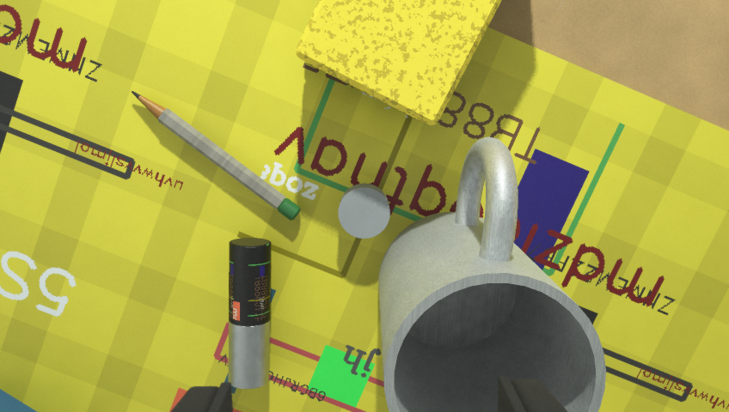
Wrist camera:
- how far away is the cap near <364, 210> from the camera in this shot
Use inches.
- I'd say 10.4 inches.
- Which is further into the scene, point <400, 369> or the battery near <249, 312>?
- My answer is the battery near <249, 312>.
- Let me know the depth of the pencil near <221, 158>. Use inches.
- Roughly 10.6 inches from the viewpoint.
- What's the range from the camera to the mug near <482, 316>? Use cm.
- Looks like 28.3 centimeters.
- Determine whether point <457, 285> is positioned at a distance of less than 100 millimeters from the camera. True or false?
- False
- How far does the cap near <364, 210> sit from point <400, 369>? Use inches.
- roughly 2.8 inches
